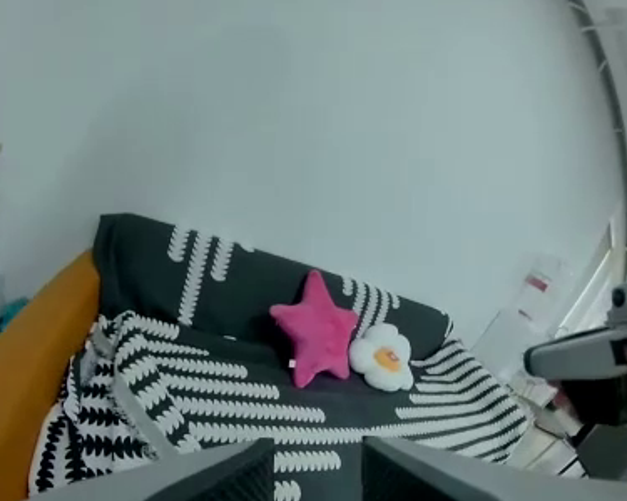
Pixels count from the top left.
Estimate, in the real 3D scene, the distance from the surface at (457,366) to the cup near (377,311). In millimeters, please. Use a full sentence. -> I'd need a view that shows the cup, and this one doesn't.
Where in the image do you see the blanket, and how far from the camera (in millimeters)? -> (293,409), 570mm
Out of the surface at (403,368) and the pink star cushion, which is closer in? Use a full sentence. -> Comparing the surface at (403,368) and the pink star cushion, the smaller distance from the camera belongs to the pink star cushion.
